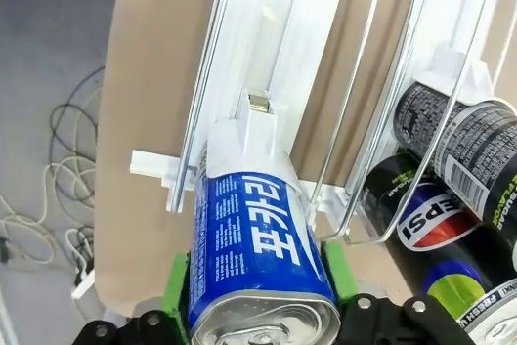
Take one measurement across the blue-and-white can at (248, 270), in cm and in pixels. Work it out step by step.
Actual size ≈ 4.7 cm
Edge pixels: (191, 269), (324, 272)
Size in pixels = sqrt((324 - 191)^2 + (272 - 269)^2) = 133 px
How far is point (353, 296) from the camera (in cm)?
10.5
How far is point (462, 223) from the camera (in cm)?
15.7
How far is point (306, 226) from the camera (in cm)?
13.6
